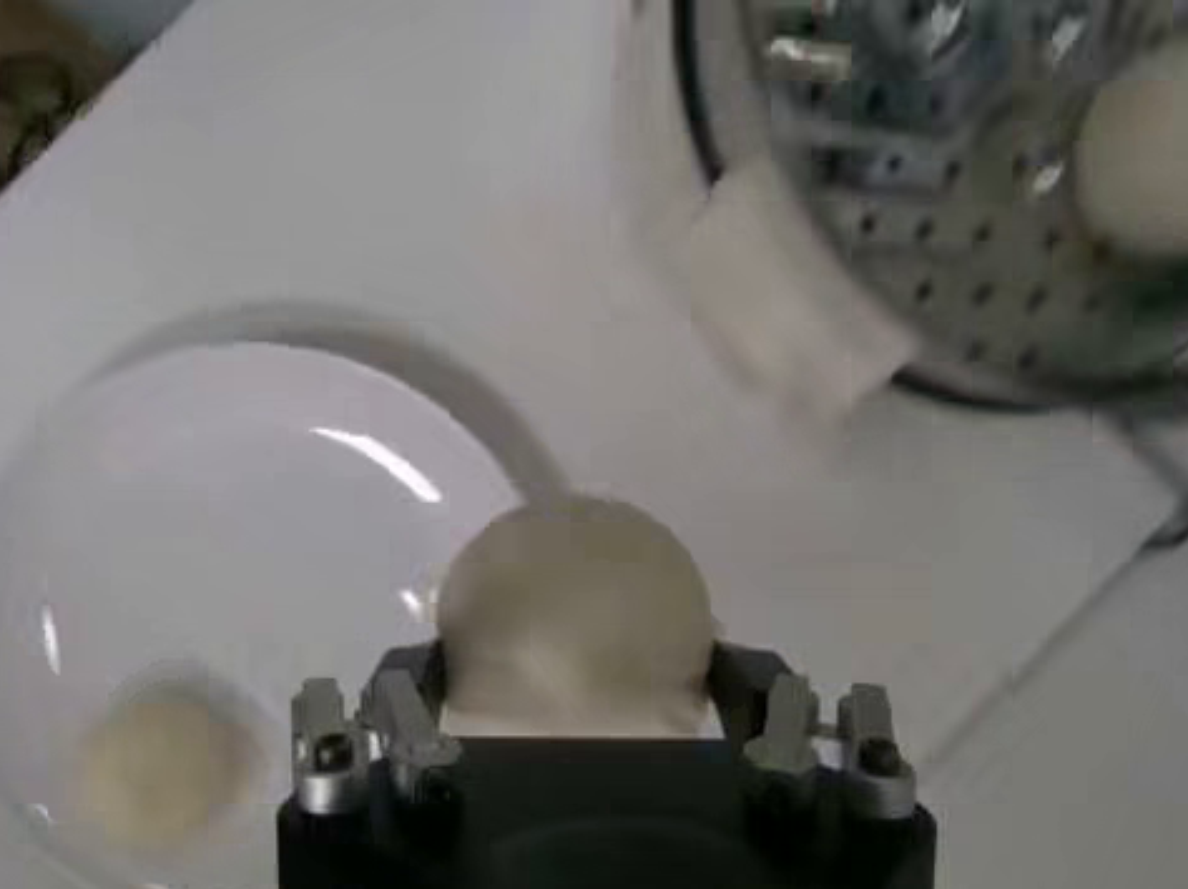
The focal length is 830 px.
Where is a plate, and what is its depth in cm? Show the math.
Position in the image: (232, 511)
Endpoints: (45, 845), (335, 357)
Size in the image = sqrt((335 - 45)**2 + (845 - 357)**2) = 568 px
Physical size ~ 31.2 cm
Depth = focal length * physical size / size in the image = 830 * 31.2 / 568 = 45.6 cm
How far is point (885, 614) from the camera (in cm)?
50.3
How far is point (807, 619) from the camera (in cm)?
49.8
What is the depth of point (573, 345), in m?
0.46
